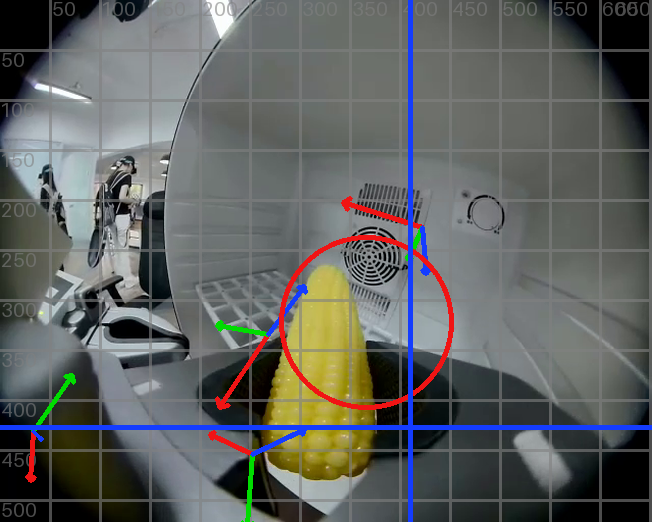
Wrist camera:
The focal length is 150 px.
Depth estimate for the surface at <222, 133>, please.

Depth: 14.7 cm.

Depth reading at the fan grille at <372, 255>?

That's 22.5 cm.

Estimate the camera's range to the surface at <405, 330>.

Its depth is about 20.4 cm.

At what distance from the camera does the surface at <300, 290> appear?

It's about 24.8 cm away.

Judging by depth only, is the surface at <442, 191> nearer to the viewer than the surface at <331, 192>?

Yes

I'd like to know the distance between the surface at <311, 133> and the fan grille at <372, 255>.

~19.2 cm

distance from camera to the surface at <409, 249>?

Somewhere near 19.5 cm.

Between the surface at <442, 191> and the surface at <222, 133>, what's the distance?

The distance is about 30.3 cm.

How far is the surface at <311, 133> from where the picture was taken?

That's 16.7 cm.

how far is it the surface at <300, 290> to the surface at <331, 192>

My estimate is 17.5 cm.

